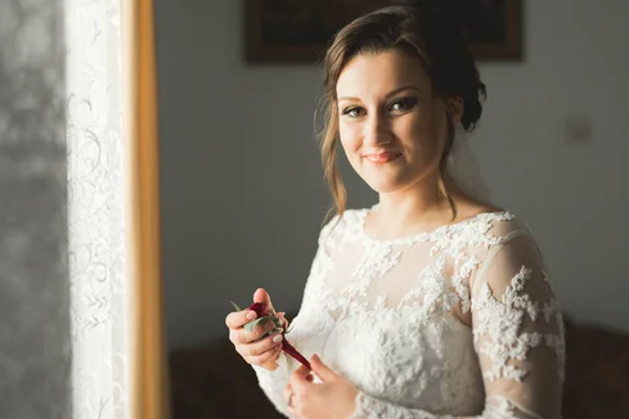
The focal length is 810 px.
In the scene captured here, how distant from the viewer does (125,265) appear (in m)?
1.66

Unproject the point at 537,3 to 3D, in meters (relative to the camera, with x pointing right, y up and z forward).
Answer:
(0.84, 0.78, 3.09)

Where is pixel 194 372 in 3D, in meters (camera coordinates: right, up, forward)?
(-0.40, -0.55, 2.72)

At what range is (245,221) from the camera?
3.05 metres

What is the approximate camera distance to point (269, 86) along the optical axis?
303cm

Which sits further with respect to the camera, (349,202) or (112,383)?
(349,202)

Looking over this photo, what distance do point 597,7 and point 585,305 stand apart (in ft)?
3.73

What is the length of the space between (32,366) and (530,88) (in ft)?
7.31

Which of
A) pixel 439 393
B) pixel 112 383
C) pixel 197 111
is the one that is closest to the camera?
pixel 439 393

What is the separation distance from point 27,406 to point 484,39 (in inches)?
86.8

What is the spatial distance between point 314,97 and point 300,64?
13 cm

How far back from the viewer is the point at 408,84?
4.65 feet

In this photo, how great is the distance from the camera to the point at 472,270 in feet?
4.37

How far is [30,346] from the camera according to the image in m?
1.47

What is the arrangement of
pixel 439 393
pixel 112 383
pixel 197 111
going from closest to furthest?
1. pixel 439 393
2. pixel 112 383
3. pixel 197 111

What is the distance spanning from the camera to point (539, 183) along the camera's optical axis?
3124 mm

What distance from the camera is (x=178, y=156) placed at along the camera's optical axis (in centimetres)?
297

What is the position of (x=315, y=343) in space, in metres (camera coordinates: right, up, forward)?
(0.00, -0.25, 1.48)

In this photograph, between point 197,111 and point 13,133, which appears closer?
point 13,133

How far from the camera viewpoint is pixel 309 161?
3065 millimetres

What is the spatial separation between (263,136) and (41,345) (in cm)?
167

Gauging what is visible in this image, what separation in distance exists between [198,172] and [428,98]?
5.52 ft

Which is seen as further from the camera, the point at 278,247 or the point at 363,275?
the point at 278,247
